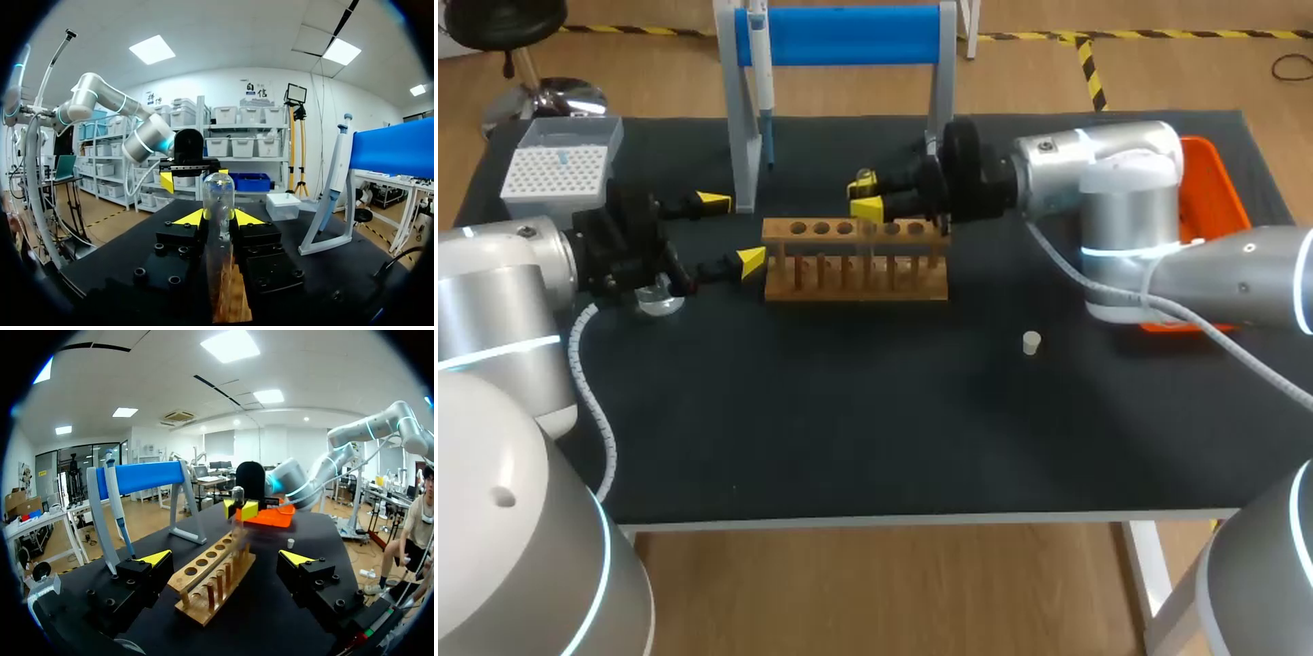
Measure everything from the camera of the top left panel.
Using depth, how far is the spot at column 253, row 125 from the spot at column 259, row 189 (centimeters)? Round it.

Roughly 80 centimeters

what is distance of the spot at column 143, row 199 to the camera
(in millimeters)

Roughly 2098 millimeters

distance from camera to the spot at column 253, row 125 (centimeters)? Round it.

Roughly 172 centimeters

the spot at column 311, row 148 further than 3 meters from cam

No

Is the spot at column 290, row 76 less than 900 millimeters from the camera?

No

